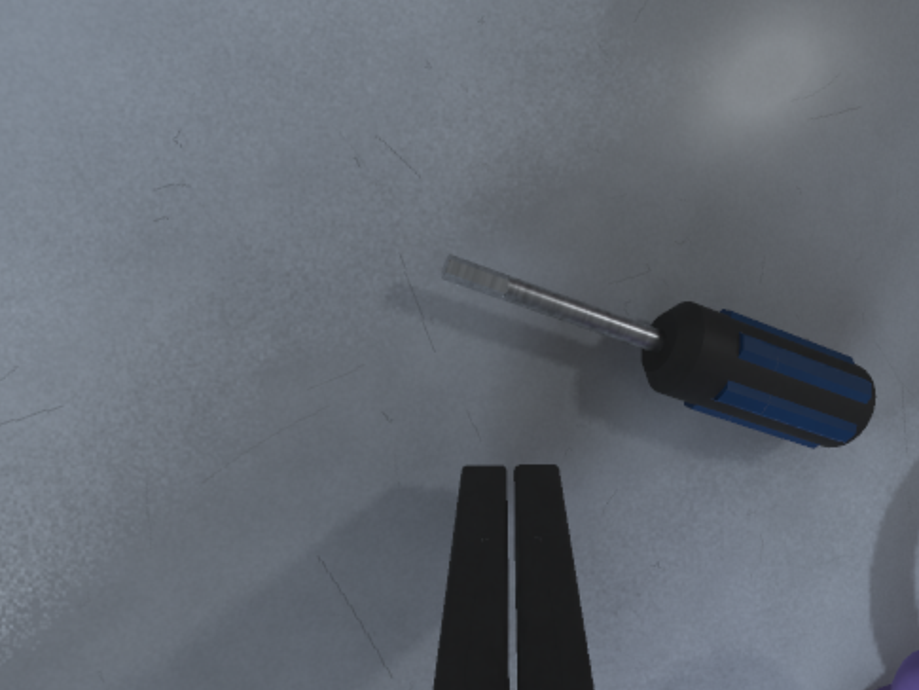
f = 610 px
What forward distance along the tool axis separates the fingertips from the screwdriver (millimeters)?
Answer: ~9mm
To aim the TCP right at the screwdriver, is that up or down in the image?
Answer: up
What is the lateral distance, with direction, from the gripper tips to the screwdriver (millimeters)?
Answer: 33mm right
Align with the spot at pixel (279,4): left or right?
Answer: left
